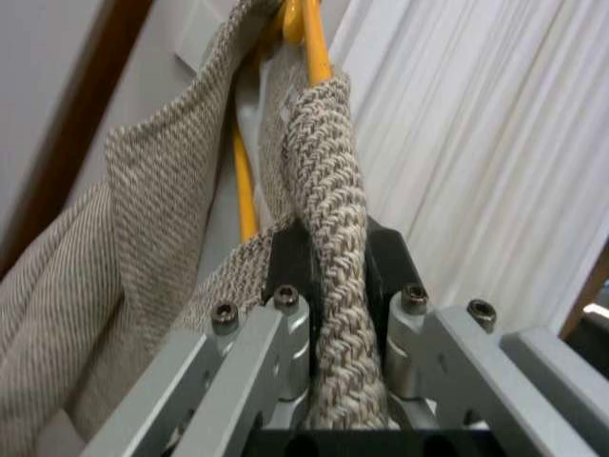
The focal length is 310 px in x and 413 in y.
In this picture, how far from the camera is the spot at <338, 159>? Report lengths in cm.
approx. 12.2 cm

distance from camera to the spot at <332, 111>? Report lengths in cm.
approx. 13.0 cm

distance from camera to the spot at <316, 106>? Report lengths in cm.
approx. 12.9 cm

